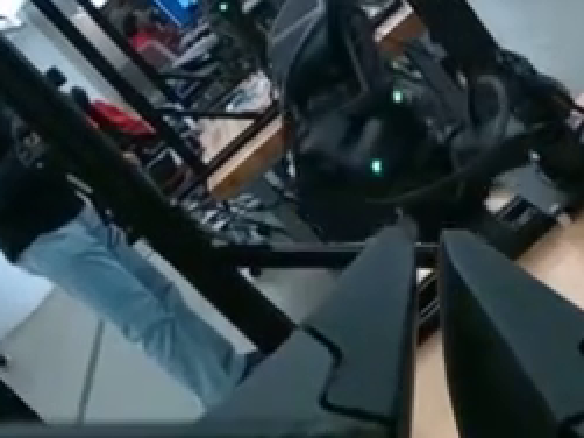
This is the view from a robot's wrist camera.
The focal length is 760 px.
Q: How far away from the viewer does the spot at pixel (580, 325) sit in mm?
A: 74 millimetres
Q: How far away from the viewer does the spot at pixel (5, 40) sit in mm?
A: 696 millimetres
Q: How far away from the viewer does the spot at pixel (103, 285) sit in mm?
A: 2145 millimetres
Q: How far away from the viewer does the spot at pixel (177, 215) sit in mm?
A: 755 millimetres
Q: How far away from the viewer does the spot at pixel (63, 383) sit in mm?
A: 4708 millimetres
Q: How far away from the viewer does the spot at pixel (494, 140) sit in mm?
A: 595 millimetres
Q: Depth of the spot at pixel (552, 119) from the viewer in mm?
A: 770 millimetres
